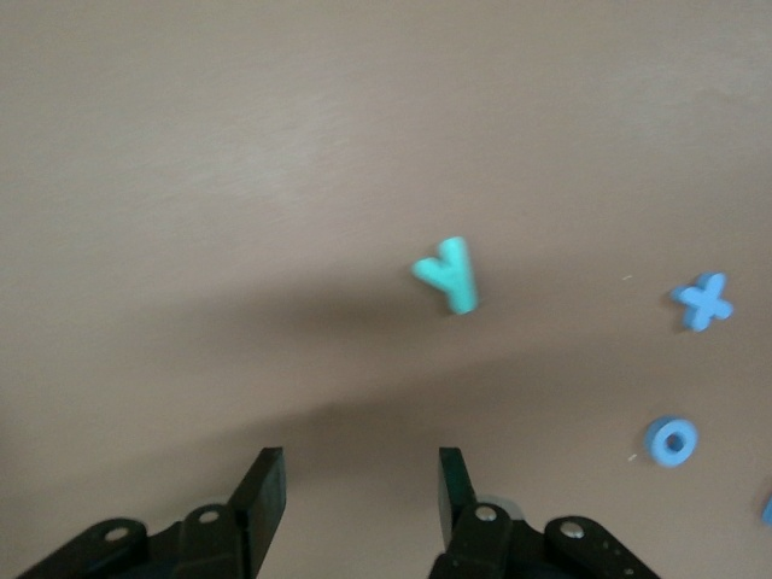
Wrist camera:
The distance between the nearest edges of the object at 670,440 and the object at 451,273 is 12.1 cm.
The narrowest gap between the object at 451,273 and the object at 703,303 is 10.5 cm.
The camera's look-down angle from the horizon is 79 deg.
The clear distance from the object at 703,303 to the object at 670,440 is 4.7 cm.
